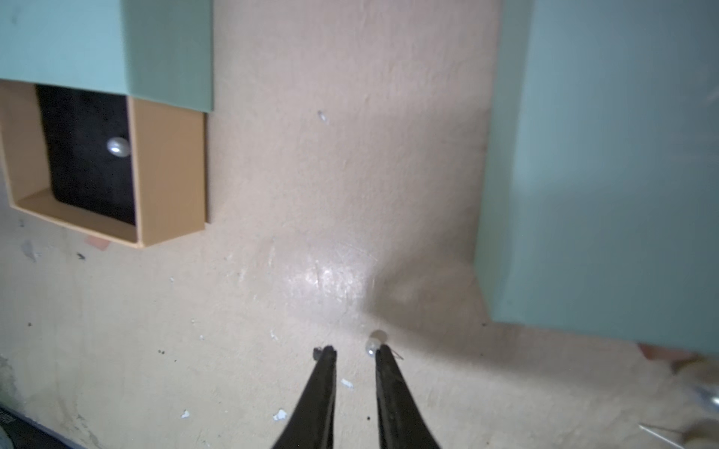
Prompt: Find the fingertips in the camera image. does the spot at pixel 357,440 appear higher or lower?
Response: lower

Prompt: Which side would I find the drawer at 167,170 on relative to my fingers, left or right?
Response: left

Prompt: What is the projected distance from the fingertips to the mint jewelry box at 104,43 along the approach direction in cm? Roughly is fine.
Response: 4cm

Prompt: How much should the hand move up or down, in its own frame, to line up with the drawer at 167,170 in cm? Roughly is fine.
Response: up 6cm

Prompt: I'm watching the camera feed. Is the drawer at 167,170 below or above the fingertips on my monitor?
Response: above

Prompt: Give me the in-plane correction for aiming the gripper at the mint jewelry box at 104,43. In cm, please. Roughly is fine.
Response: left 9cm; up 10cm

